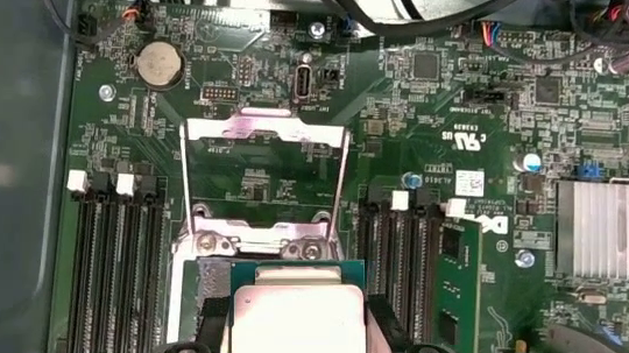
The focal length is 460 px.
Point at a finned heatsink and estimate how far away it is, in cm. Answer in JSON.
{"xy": [600, 232], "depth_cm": 19.9}
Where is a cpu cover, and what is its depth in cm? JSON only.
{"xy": [264, 129], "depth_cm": 21.0}
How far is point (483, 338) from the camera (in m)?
0.205
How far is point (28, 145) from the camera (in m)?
0.182
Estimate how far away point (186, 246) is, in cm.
20.4
